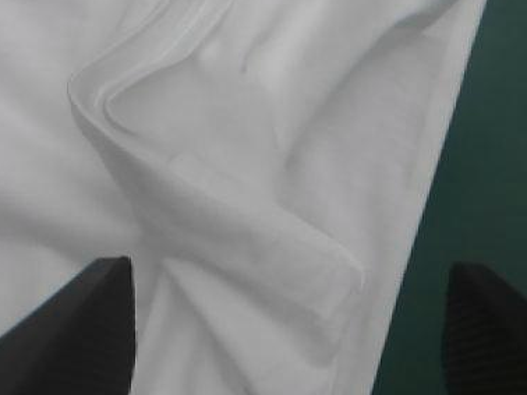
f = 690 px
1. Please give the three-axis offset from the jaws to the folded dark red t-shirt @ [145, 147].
Not in this picture
2. Give a pixel on the T-shirt, and its distance along the optical axis in m.
[6, 9], 0.25 metres
